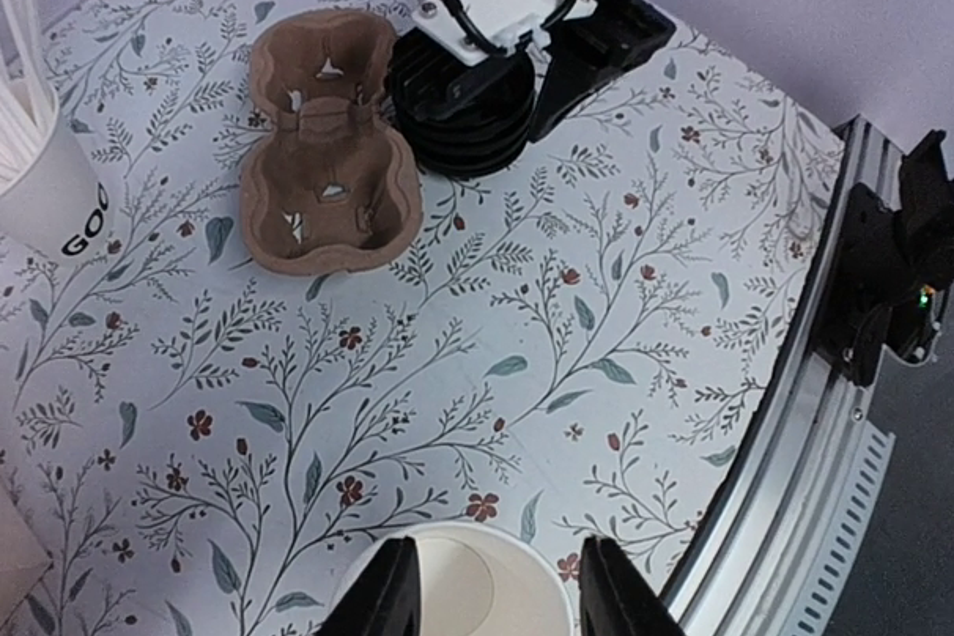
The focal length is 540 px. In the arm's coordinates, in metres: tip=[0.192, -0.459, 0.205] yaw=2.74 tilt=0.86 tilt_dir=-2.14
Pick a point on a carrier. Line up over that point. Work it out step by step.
Carrier: pixel (328, 142)
Going straight down, the gripper lands at: (435, 525)
Gap right in the image ≈ -0.077 m
Gap up in the image ≈ 0.214 m
Image right, in the arm's axes = (cos(yaw), sin(yaw)) = (cos(2.74), sin(2.74)) = (-0.920, 0.391)
Image up, in the arm's axes = (-sin(yaw), cos(yaw)) = (-0.391, -0.920)
Move = gap right * image right + gap up * image up = -0.077 * (-0.920, 0.391) + 0.214 * (-0.391, -0.920) = (-0.013, -0.227) m
New position = tip + move = (0.192, -0.459) + (-0.013, -0.227) = (0.179, -0.686) m
Distance to move = sqrt((-0.013)^2 + (-0.227)^2) = 0.227 m
Already lined up (within 0.02 m)? 0.227 >= 0.02, so no
